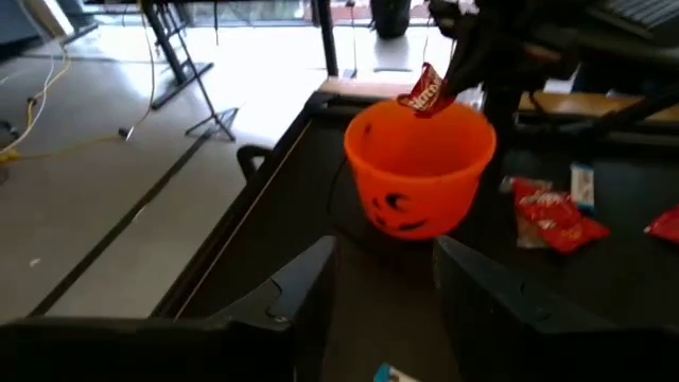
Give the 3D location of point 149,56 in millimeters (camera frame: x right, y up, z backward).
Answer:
(-1866, 1328, -3280)

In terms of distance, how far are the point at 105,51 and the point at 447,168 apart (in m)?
4.229

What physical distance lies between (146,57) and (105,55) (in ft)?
1.838

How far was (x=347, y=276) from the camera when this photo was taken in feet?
1.459

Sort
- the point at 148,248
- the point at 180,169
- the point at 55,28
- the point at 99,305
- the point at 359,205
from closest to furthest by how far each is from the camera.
the point at 359,205 → the point at 99,305 → the point at 148,248 → the point at 180,169 → the point at 55,28

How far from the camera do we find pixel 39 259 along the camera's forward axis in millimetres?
1686

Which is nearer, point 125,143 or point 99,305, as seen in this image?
point 99,305

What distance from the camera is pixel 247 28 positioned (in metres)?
3.633

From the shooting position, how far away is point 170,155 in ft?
7.127

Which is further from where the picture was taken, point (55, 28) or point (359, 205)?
point (55, 28)

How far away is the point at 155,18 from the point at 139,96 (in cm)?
64.5

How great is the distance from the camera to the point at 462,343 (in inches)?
3.21

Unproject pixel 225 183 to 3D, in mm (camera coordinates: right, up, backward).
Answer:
(-661, 65, -1935)

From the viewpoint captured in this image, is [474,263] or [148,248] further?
[148,248]

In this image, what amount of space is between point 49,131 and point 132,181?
1.169 m

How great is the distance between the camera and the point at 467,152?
45.4 cm

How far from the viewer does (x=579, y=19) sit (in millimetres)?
737

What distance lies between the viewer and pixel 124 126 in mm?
2481

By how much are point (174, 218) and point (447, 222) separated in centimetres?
168.4

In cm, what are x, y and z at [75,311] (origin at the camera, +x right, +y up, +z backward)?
(-114.1, -50.0, -145.2)

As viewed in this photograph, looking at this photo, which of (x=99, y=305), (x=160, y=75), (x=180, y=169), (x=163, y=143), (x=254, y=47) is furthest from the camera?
(x=254, y=47)

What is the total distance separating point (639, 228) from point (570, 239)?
103 mm

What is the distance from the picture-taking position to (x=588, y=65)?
73.0 centimetres
